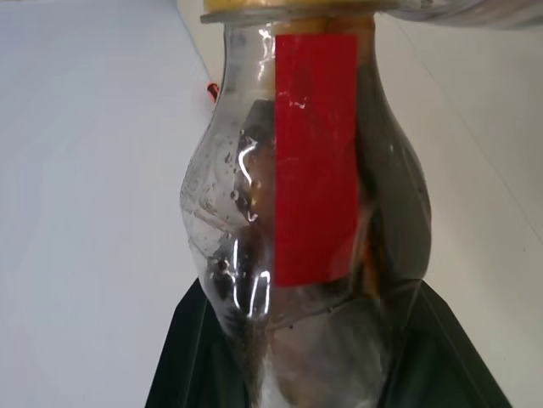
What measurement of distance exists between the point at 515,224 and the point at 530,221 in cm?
1.1

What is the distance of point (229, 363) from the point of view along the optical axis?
0.07 metres

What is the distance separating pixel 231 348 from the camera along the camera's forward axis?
0.215ft

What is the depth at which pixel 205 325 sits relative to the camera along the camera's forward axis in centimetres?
6.6

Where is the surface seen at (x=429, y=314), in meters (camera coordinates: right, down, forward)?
(0.034, 0.023, 0.071)

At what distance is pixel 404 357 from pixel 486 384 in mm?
15

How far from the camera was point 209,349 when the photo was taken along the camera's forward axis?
0.06 metres

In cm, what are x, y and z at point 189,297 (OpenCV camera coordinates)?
(-1.8, 2.0, 7.4)

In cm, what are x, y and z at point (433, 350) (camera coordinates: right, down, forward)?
(3.2, 2.9, 6.6)

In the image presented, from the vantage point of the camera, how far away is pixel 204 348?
0.06 m

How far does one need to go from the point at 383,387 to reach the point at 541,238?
23.8cm

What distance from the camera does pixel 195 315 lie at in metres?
0.07

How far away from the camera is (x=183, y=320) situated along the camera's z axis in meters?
0.07

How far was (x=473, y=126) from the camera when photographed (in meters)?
0.26

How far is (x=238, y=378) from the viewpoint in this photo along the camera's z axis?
6.6 centimetres
